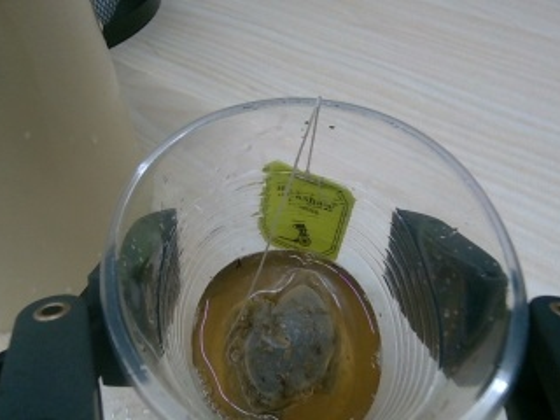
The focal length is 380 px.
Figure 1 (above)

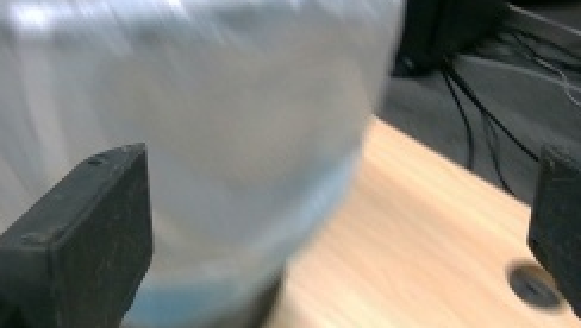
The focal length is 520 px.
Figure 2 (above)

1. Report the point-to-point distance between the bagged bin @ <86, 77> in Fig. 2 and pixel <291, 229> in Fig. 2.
0.129 m
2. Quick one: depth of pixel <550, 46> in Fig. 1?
0.298 m
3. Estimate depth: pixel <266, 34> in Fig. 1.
0.295 m
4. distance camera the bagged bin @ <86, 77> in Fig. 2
0.155 m
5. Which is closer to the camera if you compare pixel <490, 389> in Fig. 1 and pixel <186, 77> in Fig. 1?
pixel <490, 389> in Fig. 1
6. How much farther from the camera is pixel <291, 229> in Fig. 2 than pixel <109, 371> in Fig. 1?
0.188 m
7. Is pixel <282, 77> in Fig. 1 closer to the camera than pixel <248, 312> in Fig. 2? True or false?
true
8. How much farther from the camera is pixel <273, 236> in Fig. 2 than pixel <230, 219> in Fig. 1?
0.112 m
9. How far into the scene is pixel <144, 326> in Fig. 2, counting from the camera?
0.239 m
